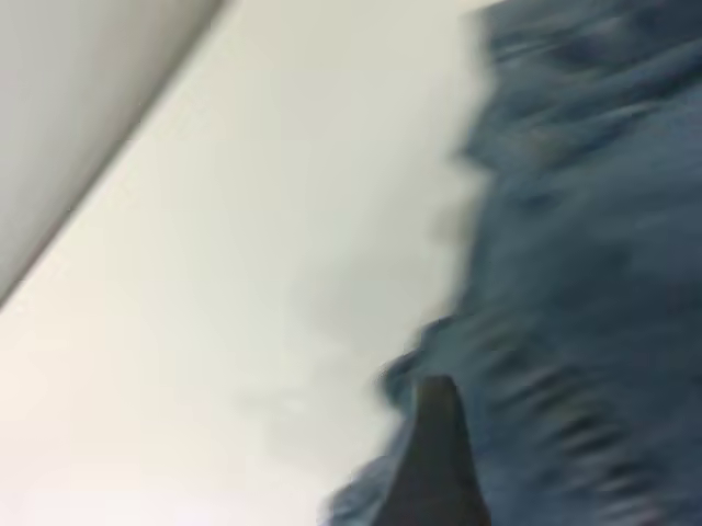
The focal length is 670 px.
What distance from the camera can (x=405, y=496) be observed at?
8.7 centimetres

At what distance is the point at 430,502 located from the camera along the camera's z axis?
0.085 meters

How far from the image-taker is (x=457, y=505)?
0.085 metres

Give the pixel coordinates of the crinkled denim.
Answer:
(592, 219)

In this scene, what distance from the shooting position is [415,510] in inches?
3.28
